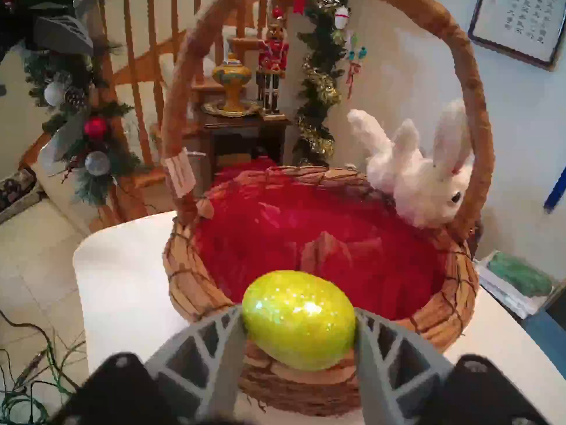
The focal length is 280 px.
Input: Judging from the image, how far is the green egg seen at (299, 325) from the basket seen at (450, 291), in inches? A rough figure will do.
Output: 5 inches.
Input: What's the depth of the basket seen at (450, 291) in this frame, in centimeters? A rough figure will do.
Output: 19 centimeters.
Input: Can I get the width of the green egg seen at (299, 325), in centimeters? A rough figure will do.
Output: 4 centimeters.
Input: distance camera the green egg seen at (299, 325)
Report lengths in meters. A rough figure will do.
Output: 0.09 meters.
